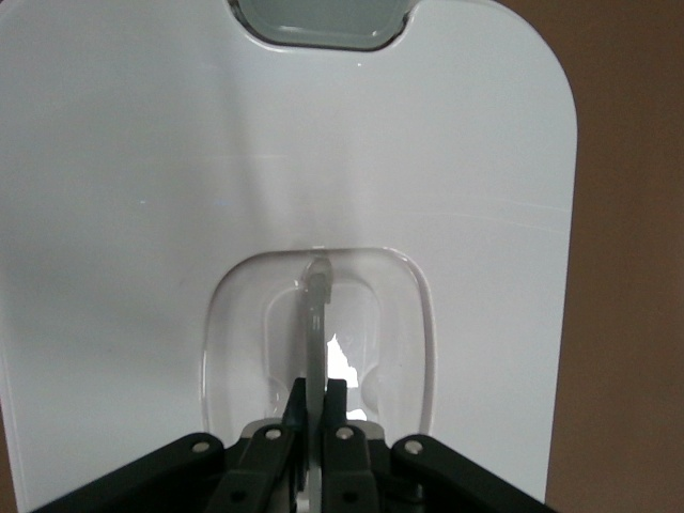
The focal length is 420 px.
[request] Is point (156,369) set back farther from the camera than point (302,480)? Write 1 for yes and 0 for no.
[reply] 1
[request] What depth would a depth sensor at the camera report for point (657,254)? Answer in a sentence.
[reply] Point (657,254) appears at a camera distance of 39.4 centimetres.
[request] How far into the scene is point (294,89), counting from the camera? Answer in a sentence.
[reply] The estimated depth of point (294,89) from the camera is 14.9 centimetres.
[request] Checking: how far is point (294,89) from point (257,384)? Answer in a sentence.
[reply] Measured in 3D, the distance from point (294,89) to point (257,384) is 11.4 centimetres.
